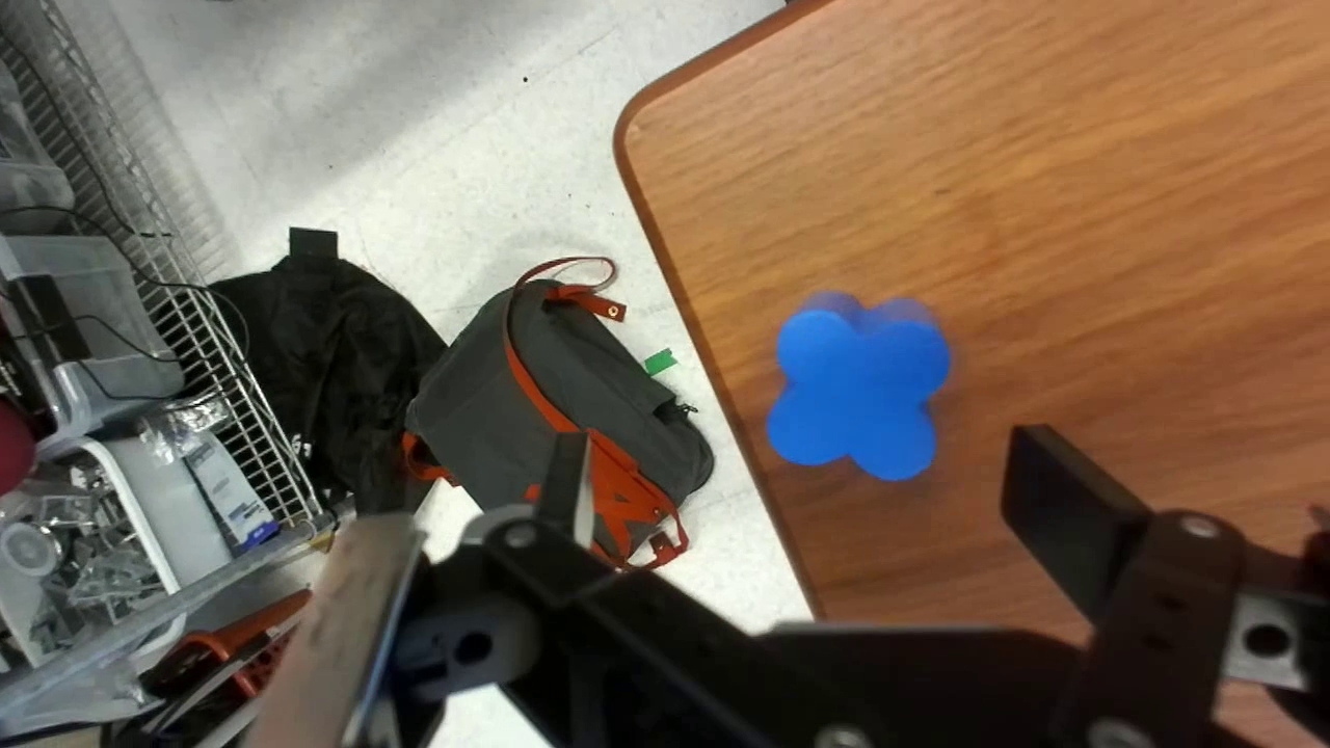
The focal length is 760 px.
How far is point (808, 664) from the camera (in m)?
0.09
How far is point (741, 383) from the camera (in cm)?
21.9
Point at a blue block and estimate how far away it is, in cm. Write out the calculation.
Location: (857, 395)
Opposite edges: (783, 376), (935, 394)
Size in pixels = √((935 - 783)² + (394 - 376)²) = 153 px
Physical size ≈ 3.3 cm
Depth = focal length · physical size / size in pixels = 760 · 3.3 / 153 = 16.4 cm
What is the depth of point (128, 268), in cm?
110.1
